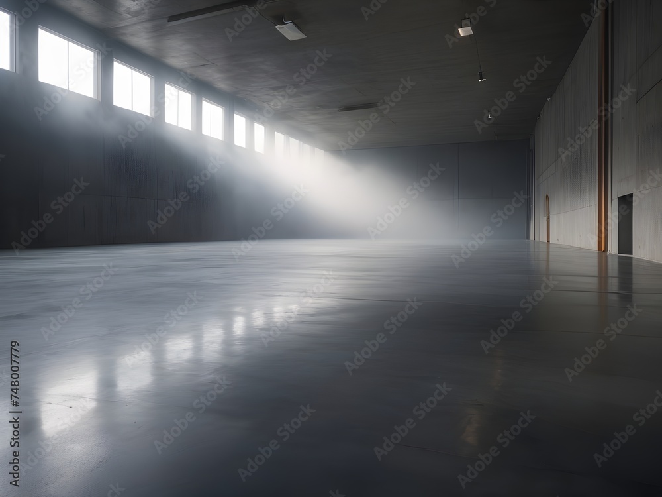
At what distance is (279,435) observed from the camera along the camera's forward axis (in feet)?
3.94

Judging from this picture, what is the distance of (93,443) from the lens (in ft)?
3.75

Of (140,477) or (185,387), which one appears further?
(185,387)

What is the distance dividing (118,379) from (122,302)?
6.28 ft

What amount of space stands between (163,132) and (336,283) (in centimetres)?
1419

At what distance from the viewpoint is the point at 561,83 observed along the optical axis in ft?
54.3

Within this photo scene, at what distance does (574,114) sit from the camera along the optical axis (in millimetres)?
13641

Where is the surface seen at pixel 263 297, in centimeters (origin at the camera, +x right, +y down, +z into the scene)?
(-50, 36, 359)

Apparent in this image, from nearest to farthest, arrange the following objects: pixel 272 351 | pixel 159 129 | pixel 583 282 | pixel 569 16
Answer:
pixel 272 351, pixel 583 282, pixel 569 16, pixel 159 129

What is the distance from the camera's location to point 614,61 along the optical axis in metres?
9.54

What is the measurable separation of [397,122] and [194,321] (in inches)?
865

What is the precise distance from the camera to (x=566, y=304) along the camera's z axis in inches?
128

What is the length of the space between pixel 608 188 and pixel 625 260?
3.14 meters

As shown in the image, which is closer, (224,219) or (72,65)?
(72,65)

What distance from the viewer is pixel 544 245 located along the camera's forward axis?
1527cm

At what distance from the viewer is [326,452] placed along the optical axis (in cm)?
111

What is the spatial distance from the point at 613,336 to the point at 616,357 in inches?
16.1

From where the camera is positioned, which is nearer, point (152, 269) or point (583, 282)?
point (583, 282)

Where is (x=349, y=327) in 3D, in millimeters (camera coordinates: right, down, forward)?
(97, 402, 2521)

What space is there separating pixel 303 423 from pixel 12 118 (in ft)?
45.1

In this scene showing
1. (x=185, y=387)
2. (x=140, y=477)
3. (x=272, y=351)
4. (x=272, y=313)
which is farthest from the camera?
(x=272, y=313)

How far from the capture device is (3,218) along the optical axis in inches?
463

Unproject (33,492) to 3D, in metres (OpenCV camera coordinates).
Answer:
(-0.57, 0.47, 0.95)
